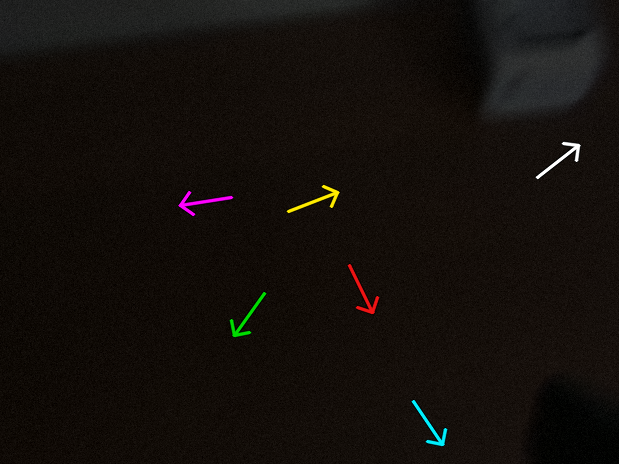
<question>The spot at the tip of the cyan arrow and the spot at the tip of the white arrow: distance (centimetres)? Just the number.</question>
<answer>28</answer>
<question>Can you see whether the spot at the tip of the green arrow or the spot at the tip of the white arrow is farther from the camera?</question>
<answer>spot at the tip of the white arrow</answer>
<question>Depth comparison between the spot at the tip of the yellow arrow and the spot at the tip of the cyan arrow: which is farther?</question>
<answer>spot at the tip of the yellow arrow</answer>
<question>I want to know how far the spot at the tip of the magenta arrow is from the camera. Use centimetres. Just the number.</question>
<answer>53</answer>
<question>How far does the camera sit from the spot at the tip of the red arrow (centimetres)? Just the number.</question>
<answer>51</answer>
